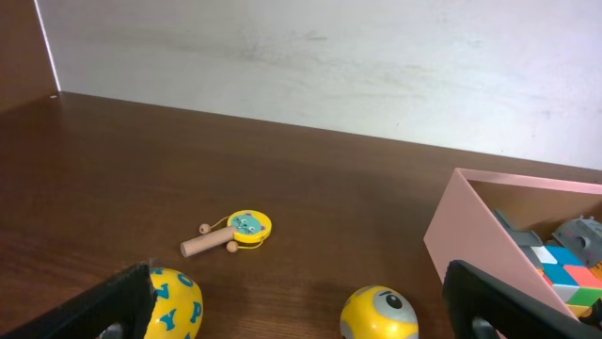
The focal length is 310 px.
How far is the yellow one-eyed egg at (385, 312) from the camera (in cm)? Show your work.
Actual size ~ 5.3 cm
Endpoints: (341, 312), (414, 312)
Size in the image = 414 - 341 = 73 px
Depth = focal length * actual size / size in the image = 310 * 5.3 / 73 = 22.5 cm
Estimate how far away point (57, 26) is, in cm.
57.6
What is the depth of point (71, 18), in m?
0.57
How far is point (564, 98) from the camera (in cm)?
56.0
